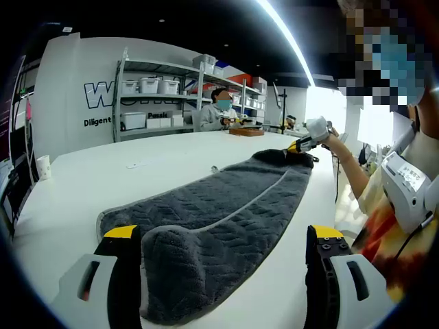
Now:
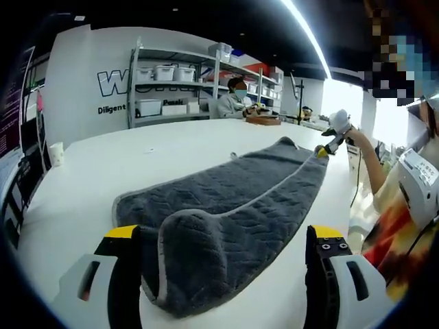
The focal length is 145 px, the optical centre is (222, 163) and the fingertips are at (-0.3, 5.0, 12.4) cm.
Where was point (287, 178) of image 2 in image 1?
[268, 189]
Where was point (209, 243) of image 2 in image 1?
[185, 258]
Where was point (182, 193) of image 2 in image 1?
[162, 209]
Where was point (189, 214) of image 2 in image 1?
[166, 230]
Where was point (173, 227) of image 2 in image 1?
[151, 243]
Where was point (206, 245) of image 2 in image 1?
[182, 260]
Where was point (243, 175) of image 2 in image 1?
[224, 189]
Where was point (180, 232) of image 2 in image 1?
[158, 247]
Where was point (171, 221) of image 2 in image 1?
[150, 237]
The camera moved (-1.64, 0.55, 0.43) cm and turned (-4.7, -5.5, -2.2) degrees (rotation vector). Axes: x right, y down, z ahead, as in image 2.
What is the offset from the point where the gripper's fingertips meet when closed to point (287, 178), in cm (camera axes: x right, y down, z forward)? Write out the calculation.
Same point in image 1: (268, 189)
Lens distortion: small
With the camera's turn undone = (268, 189) rotated by (4.7, 5.5, 2.2) degrees = (282, 180)
Disparity in x = 282 − 287 = -5 px, too small to triangulate
Depth ≈ 33.5 cm
Right of the camera ≈ 16.4 cm
Down from the camera ≈ 3.6 cm
Offset = (right, down, depth) − fingertips = (16.4, 3.6, 33.5) − (-0.3, 5.0, 12.4) = (16.7, -1.4, 21.1) cm
Between the fingers? no
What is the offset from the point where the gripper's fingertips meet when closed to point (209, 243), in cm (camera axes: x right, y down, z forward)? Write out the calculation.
Same point in image 1: (185, 258)
Lens distortion: too large to triangulate
Depth ≈ 14.2 cm
Right of the camera ≈ -1.4 cm
Down from the camera ≈ 8.8 cm
Offset = (right, down, depth) − fingertips = (-1.4, 8.8, 14.2) − (-0.3, 5.0, 12.4) = (-1.1, 3.8, 1.8) cm
Between the fingers? no
